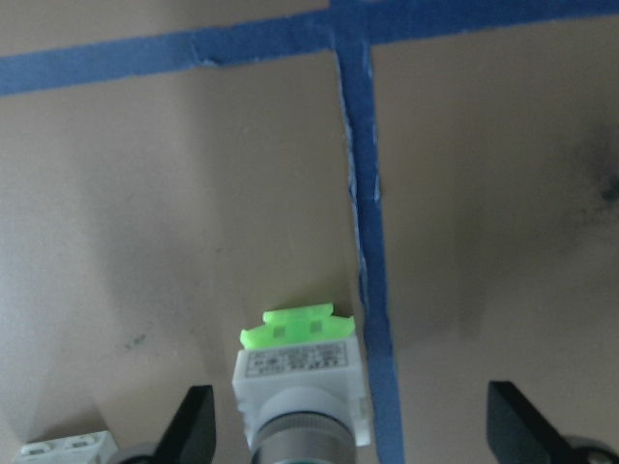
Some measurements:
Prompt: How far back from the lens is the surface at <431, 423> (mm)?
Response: 178

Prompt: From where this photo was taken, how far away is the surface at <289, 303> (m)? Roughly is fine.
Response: 0.15

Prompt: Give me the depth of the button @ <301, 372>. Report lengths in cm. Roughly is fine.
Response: 12

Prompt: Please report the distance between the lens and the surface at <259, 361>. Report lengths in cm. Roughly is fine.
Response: 13

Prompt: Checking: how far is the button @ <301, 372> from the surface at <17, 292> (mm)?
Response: 101

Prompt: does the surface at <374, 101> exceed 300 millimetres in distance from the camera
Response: no

